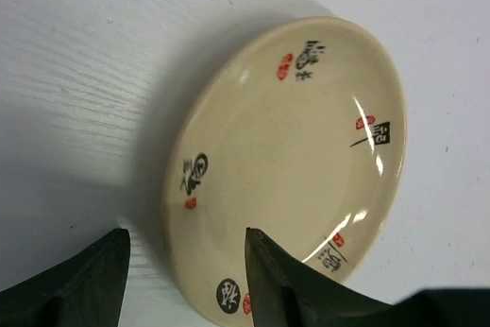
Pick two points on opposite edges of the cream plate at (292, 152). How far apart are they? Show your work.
Physical size ≈ 14.1 cm
Edge pixels: (203, 316), (363, 30)
Apparent size = √((363 − 203)² + (316 − 30)²) = 328 px
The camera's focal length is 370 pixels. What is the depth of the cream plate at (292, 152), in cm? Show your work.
Distance = focal length × physical size ÷ apparent size = 370 × 14.1 ÷ 328 = 15.9 cm
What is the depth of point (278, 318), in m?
0.088
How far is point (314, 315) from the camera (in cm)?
6.3
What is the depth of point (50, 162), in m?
0.128
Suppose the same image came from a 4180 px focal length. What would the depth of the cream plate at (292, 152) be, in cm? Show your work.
Distance = focal length × physical size ÷ apparent size = 4180 × 14.1 ÷ 328 = 179.7 cm
